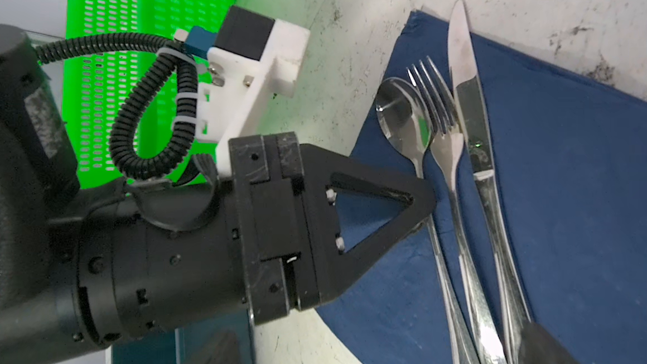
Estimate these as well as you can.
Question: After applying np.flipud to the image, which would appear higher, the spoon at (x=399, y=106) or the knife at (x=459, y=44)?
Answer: The spoon.

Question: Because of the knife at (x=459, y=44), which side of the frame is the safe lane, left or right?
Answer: Left.

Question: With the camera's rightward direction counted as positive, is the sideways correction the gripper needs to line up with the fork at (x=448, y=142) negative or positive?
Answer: Positive.

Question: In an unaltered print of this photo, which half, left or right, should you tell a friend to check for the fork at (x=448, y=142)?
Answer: Right.

